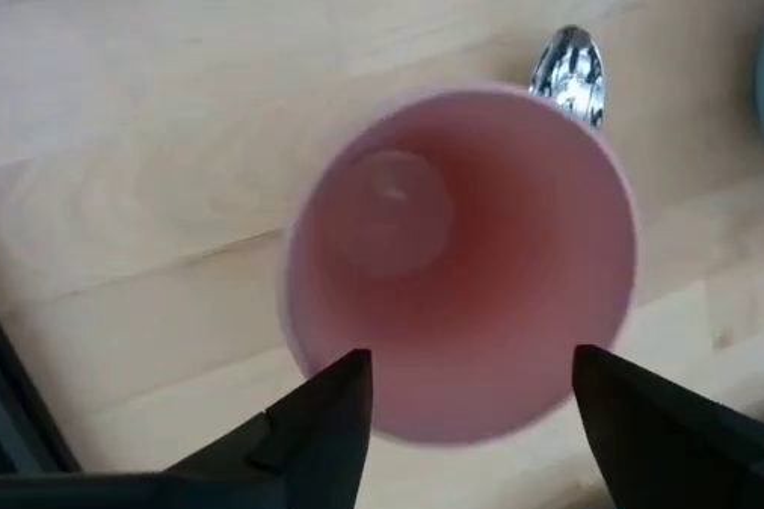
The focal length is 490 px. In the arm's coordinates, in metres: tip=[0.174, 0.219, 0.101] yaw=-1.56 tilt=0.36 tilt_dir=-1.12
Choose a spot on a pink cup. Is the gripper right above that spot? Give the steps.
Pink cup: at (462, 265)
Spot straight below the gripper: (379, 286)
Error right in the picture ≈ 0.028 m
Error up in the picture ≈ 0.009 m
Picture right, in the arm's axes = (cos(yaw), sin(yaw)) = (cos(-1.56), sin(-1.56)) = (0.011, -1.000)
Picture up, in the arm's axes = (-sin(yaw), cos(yaw)) = (1.000, 0.011)
Move = error right · picture right + error up · picture up = 0.028 · (0.011, -1.000) + 0.009 · (1.000, 0.011) = (0.009, -0.028) m
Target = tip + move = (0.174, 0.219) + (0.009, -0.028) = (0.183, 0.191) m
Distance to move = √(0.009² + (-0.028)²) = 0.029 m
Lined up (within 0.02 m)? 0.029 ≥ 0.02, so no
